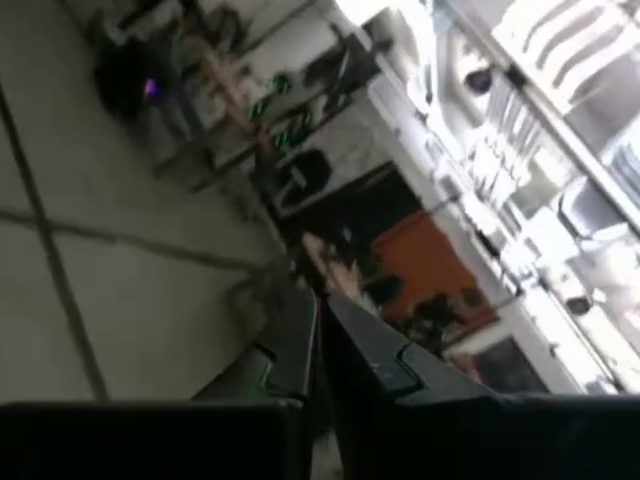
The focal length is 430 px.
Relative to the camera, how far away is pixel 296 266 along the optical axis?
9.279 feet

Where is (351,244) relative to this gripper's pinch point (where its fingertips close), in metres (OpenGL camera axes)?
(0.228, -0.017, -3.241)

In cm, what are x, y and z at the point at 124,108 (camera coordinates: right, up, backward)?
(-158.2, 106.3, -337.5)

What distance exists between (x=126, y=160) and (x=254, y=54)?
154.2 cm

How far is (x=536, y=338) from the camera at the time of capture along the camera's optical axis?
11.452 ft

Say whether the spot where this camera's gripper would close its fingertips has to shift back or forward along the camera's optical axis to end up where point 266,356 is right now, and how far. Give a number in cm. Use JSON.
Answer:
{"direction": "back", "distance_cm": 4.0}

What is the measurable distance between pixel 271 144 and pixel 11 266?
2.50m

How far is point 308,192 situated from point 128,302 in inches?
78.10

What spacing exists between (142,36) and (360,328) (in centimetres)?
400.6

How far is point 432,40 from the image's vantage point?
3603mm

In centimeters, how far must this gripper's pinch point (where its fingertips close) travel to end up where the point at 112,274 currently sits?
241.1

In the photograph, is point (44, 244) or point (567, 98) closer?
point (44, 244)

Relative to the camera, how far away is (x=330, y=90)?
388.4 cm

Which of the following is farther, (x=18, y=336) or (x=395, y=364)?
(x=18, y=336)

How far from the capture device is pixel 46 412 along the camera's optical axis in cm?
3.3

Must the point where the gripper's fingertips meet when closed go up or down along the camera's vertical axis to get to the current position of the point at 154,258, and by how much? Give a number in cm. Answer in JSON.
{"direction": "down", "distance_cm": 9.7}

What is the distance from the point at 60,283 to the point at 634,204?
10.760 ft

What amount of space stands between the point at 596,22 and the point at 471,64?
102.7 centimetres

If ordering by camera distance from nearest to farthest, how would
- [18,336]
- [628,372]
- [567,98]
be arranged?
[18,336], [567,98], [628,372]

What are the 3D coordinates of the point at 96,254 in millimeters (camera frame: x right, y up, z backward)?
(-1192, -75, -2219)

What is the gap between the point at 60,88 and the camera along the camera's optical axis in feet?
9.16

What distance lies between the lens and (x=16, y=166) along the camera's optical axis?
2.04 meters

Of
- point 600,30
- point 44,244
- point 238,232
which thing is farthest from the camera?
point 238,232

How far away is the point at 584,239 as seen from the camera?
10.626 ft

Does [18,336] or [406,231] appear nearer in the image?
[18,336]

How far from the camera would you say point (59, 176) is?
227.9 cm

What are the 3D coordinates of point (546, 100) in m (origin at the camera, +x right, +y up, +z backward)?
(1.462, 0.907, -2.927)
